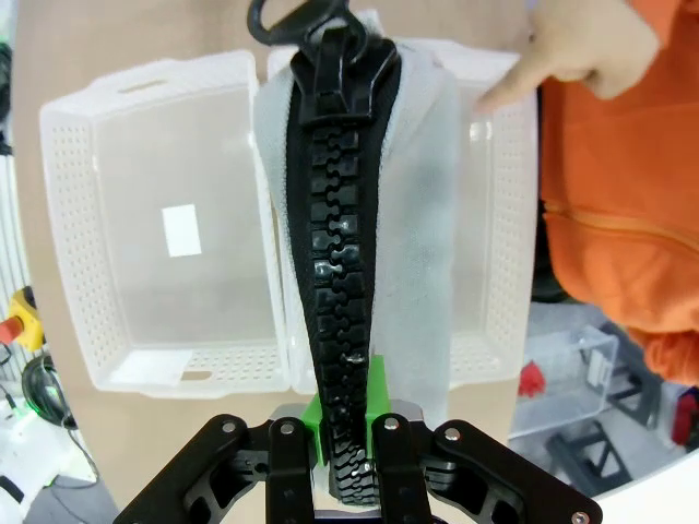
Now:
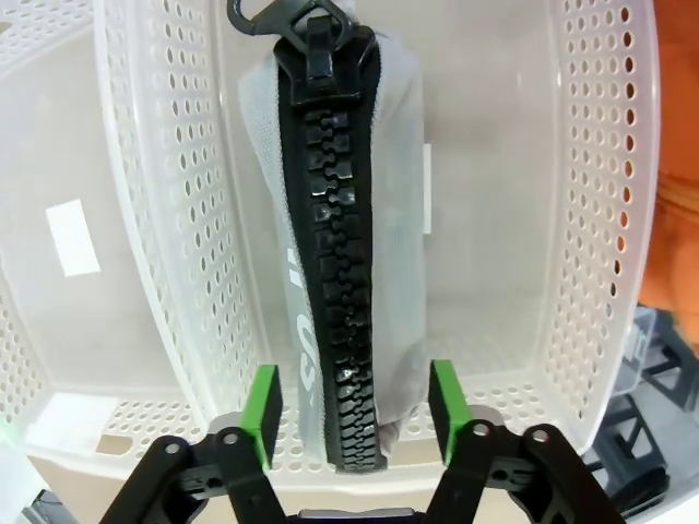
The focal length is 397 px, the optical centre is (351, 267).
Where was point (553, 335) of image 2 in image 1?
[492, 305]
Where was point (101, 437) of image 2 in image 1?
[182, 373]
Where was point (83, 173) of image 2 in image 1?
[199, 187]
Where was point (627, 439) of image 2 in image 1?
[596, 463]
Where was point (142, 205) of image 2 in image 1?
[270, 206]
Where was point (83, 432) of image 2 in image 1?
[166, 372]
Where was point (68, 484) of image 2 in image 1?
[111, 444]
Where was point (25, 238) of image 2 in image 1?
[138, 228]
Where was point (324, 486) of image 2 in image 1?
hidden
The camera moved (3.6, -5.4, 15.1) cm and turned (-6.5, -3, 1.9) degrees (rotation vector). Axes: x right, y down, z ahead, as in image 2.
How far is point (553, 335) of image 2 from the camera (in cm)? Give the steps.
Same point in image 1: (492, 305)
Lens distortion: too large to triangulate
Depth ≈ 23.2 cm
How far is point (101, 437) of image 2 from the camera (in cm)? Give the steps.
Same point in image 1: (182, 373)
Lens distortion: too large to triangulate
Depth ≈ 22.7 cm
